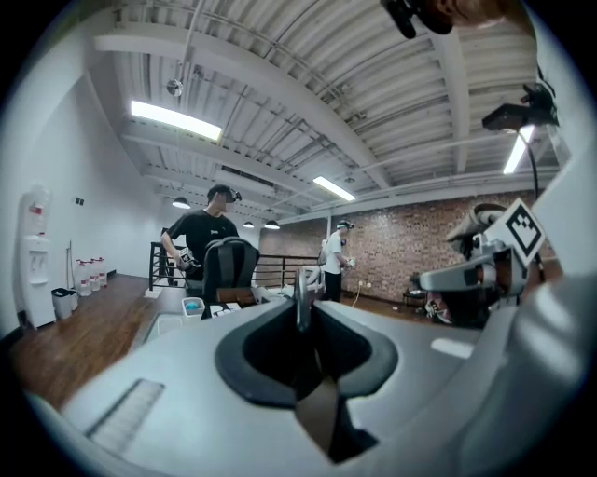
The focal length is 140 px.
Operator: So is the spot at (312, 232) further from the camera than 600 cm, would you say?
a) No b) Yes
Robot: a) No
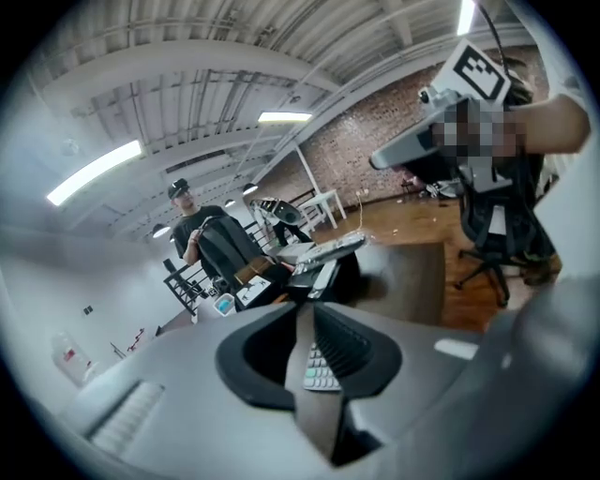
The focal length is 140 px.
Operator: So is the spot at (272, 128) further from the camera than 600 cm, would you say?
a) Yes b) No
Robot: b) No
